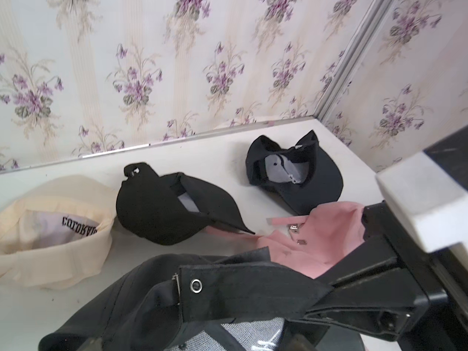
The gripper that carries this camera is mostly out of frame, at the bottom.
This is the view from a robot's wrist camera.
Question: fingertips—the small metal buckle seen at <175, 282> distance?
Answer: 2.3 inches

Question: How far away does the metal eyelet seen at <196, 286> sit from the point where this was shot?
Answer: 5.9 inches

